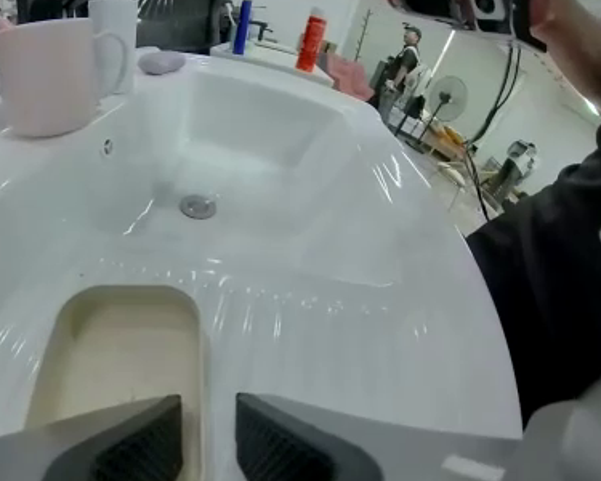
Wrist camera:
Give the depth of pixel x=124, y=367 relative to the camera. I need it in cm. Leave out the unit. 9.0
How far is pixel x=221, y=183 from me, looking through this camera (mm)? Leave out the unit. 395
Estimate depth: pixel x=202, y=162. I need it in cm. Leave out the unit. 40.9
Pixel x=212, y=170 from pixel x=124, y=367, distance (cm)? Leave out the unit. 37.5
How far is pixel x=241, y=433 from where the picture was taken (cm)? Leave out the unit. 8.7
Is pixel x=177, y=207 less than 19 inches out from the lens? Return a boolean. True
